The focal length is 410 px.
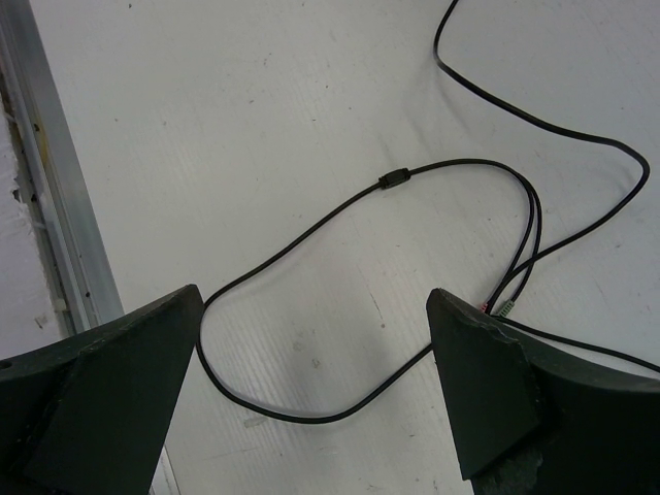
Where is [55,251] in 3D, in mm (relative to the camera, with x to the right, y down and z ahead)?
(-193, -2, 280)

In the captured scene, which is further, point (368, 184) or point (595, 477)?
point (368, 184)

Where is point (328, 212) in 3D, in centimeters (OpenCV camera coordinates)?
(-0.1, -2.7, 27.1)

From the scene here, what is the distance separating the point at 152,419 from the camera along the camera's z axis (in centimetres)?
11.0

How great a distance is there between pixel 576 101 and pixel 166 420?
309mm

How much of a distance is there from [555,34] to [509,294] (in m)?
0.19

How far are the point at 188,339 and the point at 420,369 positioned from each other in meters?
0.15

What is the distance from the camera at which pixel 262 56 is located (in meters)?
0.30

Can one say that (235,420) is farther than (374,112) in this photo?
No

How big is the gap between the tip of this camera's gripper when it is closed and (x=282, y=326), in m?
0.11

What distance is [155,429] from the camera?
0.11 meters

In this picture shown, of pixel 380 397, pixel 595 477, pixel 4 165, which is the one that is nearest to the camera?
pixel 595 477

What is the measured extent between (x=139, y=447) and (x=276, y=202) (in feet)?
0.63

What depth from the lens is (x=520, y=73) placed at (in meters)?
0.28

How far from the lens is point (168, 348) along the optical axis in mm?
120

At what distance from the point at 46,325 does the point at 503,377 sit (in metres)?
0.29

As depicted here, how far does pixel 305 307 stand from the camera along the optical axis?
0.26 m

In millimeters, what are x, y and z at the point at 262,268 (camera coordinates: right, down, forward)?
(-44, 10, 264)

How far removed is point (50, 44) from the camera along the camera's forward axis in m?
0.32

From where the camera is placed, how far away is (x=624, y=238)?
254 millimetres

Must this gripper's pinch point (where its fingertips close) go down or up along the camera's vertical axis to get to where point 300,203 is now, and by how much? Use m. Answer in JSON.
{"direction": "up", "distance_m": 0.050}

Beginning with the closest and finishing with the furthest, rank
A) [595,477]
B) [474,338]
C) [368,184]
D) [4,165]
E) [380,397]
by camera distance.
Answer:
[595,477] < [474,338] < [380,397] < [368,184] < [4,165]

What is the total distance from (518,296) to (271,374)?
16.1 cm

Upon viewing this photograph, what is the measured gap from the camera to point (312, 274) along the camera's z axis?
0.861 ft

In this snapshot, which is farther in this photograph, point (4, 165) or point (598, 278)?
point (4, 165)

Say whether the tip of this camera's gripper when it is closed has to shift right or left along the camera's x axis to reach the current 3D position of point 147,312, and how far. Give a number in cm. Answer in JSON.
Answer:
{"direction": "left", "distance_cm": 4.5}

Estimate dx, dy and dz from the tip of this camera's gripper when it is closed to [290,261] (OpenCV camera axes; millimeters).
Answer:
(-20, -12, 116)
